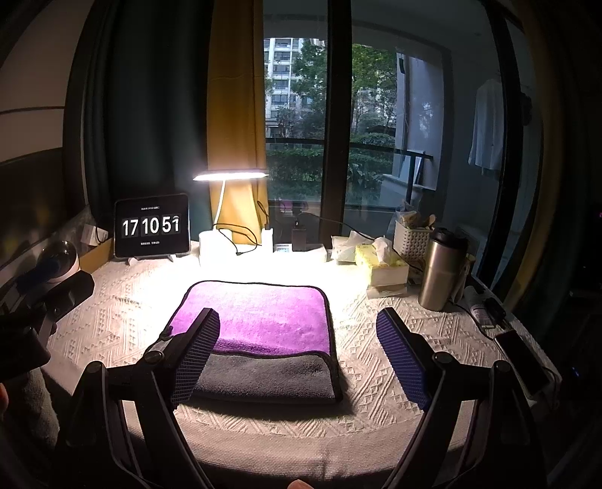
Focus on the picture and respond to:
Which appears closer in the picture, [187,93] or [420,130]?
[187,93]

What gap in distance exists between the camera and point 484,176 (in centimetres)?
141.2

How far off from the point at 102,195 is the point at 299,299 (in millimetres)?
713

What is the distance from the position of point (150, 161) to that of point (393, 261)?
720 millimetres

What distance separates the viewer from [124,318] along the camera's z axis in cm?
35.4

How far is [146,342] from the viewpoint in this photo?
0.316m

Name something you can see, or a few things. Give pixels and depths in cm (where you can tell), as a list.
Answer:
- steel tumbler [443,269]: 38.4 cm
- tablet clock [151,225]: 58.2 cm
- phone [522,363]
- tissue box [382,266]: 46.4 cm

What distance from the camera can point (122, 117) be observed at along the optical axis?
0.482m

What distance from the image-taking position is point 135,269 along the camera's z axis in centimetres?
52.0

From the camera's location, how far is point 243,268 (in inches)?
22.88

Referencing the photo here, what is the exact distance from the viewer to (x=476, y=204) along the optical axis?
1.567 metres

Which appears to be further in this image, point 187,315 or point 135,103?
point 135,103

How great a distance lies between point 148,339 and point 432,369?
42.2 centimetres

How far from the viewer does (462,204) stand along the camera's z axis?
1.757m

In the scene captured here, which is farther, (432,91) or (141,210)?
(432,91)

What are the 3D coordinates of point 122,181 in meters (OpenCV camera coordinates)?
(-0.568, -0.210, 0.572)

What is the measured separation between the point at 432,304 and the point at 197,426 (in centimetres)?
47.2

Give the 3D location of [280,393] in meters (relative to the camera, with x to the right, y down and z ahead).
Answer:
(-0.021, 0.185, 0.248)
